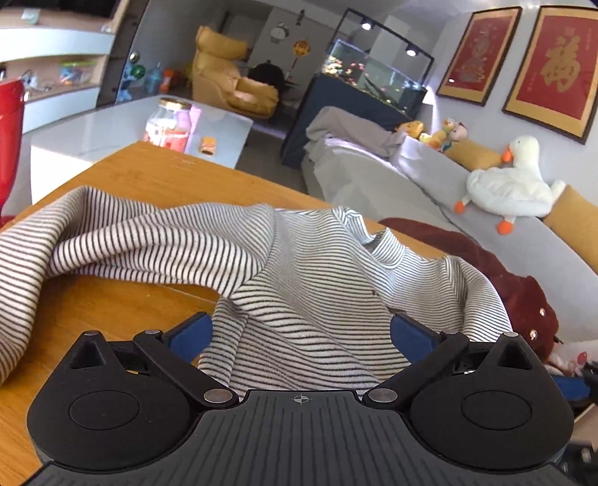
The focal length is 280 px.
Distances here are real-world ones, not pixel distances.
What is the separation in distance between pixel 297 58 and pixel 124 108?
4.98 metres

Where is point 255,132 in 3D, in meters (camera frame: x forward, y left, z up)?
(2.968, 0.505, 1.298)

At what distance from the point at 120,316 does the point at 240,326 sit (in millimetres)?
75

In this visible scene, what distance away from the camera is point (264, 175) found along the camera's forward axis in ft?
6.33

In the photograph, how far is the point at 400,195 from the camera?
1.13 m

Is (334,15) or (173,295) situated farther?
(334,15)

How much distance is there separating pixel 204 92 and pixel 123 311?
223.1 centimetres

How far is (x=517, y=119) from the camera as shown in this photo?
1.15 metres

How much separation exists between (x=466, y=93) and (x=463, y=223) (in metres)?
1.24

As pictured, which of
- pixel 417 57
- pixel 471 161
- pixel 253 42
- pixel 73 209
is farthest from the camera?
pixel 253 42

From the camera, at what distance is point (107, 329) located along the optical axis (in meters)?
0.13

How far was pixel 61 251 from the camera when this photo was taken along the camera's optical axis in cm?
11.3

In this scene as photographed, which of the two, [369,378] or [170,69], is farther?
[170,69]

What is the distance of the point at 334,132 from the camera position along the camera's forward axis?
1.91 m

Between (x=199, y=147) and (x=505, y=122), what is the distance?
5.568ft

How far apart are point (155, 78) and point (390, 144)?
313.4 cm

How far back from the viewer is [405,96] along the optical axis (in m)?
2.18

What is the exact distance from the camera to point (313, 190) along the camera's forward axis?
167.6 cm

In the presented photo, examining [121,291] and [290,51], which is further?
[290,51]

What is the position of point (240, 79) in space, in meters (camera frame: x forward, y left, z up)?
(2.250, 0.554, 1.571)

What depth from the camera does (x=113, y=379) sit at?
2.25 inches

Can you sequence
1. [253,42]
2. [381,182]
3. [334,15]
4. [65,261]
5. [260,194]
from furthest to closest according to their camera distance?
[253,42], [334,15], [381,182], [260,194], [65,261]

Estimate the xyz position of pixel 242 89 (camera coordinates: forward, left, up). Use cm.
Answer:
(220.1, 51.5, 141.6)
